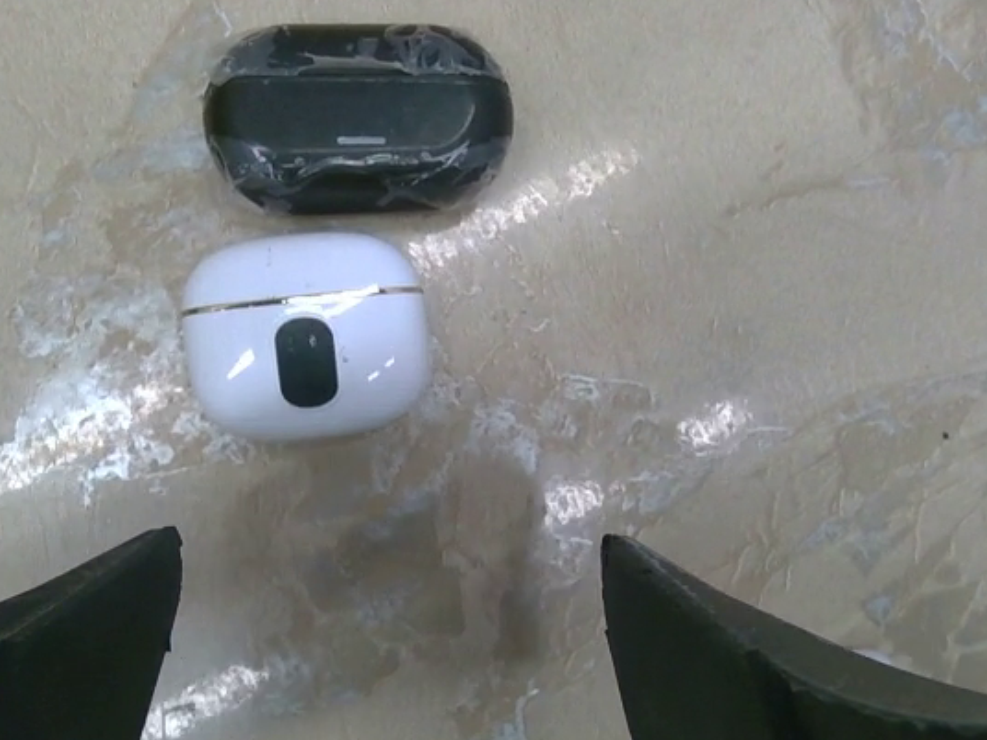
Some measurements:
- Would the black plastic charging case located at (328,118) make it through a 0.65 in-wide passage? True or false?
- false
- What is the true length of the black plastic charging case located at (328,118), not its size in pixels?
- roughly 2.6 in
